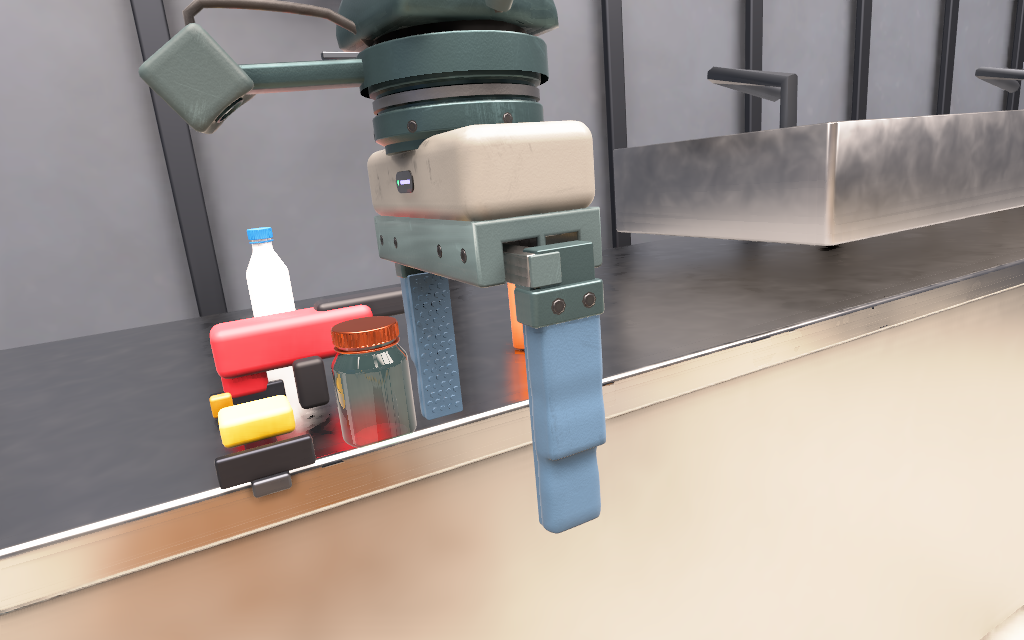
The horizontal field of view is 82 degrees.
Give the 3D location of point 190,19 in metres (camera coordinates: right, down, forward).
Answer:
(-0.100, -0.094, 0.184)

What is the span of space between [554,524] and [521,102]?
0.142 m

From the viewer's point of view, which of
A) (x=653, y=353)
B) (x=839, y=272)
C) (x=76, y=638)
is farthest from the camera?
(x=839, y=272)

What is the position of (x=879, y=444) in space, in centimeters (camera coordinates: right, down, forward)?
(59.6, 20.2, 95.7)

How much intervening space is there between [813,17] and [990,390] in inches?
65.72

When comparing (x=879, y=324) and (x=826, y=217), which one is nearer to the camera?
(x=879, y=324)

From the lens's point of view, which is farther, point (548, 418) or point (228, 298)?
point (228, 298)

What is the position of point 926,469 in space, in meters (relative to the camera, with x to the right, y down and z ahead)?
(0.732, 0.264, 1.043)

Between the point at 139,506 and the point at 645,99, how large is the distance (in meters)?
1.821

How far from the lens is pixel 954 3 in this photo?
8.174 ft

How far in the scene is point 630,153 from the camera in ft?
4.521

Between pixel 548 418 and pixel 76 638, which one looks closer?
pixel 548 418

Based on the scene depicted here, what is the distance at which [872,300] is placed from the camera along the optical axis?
2.822ft

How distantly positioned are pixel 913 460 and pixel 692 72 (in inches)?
56.36

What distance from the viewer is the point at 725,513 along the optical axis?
80.5 cm

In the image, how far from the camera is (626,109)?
187.1cm

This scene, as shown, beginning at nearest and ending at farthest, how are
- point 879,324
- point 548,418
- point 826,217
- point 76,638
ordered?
point 548,418 → point 76,638 → point 879,324 → point 826,217

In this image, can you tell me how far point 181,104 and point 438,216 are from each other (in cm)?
8.4

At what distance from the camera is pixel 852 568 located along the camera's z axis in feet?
3.229

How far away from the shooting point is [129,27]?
1248 mm

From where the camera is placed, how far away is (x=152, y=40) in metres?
1.230

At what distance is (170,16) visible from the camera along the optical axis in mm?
1278

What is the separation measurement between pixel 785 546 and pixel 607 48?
143.9cm
